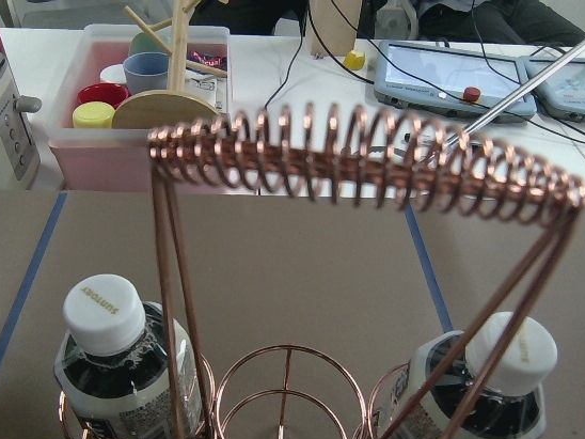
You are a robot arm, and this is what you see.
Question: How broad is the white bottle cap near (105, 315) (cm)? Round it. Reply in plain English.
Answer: In reality, the white bottle cap near (105, 315) is 3 cm wide.

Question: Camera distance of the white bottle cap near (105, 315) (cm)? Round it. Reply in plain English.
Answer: Along the camera's viewing axis, the white bottle cap near (105, 315) is 20 cm out.

